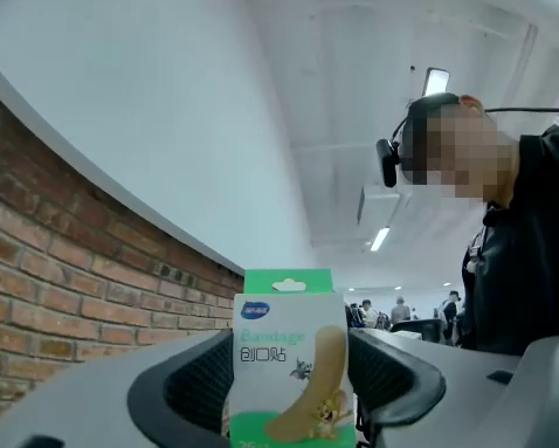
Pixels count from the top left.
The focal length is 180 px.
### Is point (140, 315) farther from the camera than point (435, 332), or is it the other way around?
point (435, 332)

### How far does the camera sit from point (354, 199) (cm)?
approximately 290.1 centimeters

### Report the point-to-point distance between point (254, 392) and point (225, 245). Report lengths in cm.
approximately 69.2 centimeters

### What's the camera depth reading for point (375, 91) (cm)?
approximately 147.1 centimeters

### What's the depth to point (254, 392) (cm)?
approximately 6.9 centimeters

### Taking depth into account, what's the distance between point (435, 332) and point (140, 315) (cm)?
approximately 133.5 centimeters

